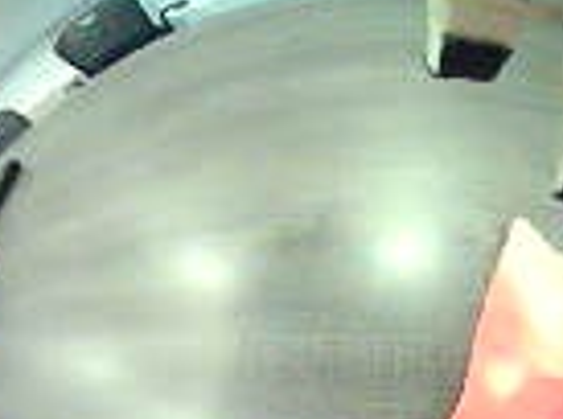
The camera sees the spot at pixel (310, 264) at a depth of 24.5 cm.
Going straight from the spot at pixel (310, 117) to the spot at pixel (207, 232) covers 16.6 cm.
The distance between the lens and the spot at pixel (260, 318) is 22.7 cm.
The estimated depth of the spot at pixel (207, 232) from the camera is 29.5 cm.
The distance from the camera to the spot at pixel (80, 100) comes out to 69.1 cm.
